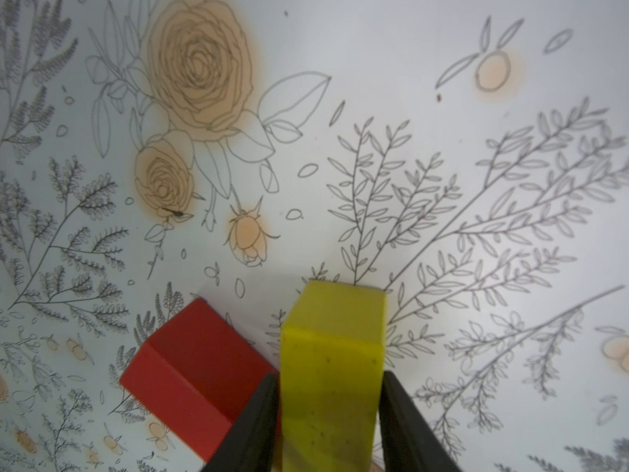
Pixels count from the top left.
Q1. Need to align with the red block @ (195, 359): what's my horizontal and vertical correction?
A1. Left: 0.048 m and up: 0.005 m.

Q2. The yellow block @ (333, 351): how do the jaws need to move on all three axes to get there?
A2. Right: 0.002 m, up: 0.027 m and back: 0.010 m.

